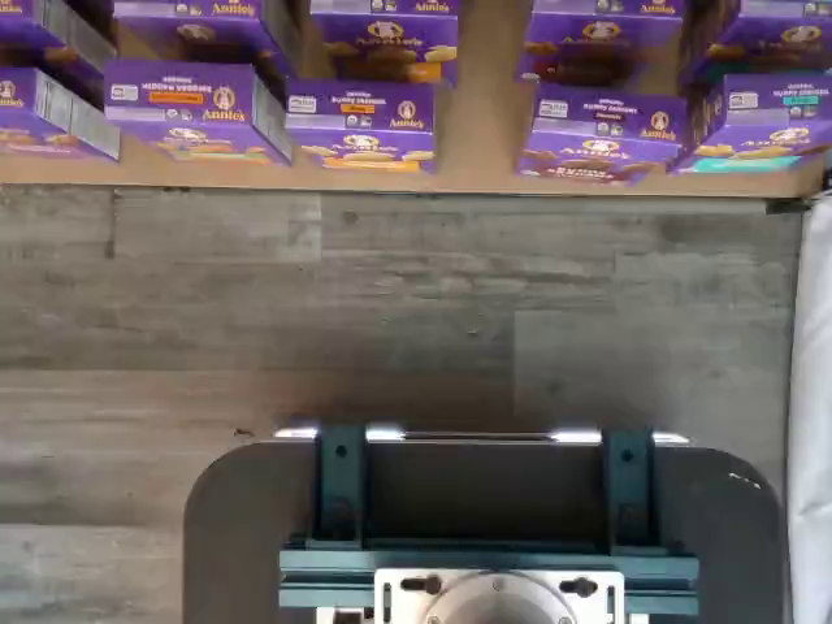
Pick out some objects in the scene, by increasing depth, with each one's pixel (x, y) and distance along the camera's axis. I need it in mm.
- purple snack box: [596, 135]; 713 mm
- purple snack box: [748, 122]; 715 mm
- purple snack box: [345, 125]; 721 mm
- purple snack box: [189, 111]; 722 mm
- purple snack box: [729, 35]; 745 mm
- purple snack box: [39, 116]; 749 mm
- purple snack box: [584, 42]; 777 mm
- purple snack box: [397, 40]; 778 mm
- purple snack box: [50, 34]; 780 mm
- brown shelf: [482, 122]; 912 mm

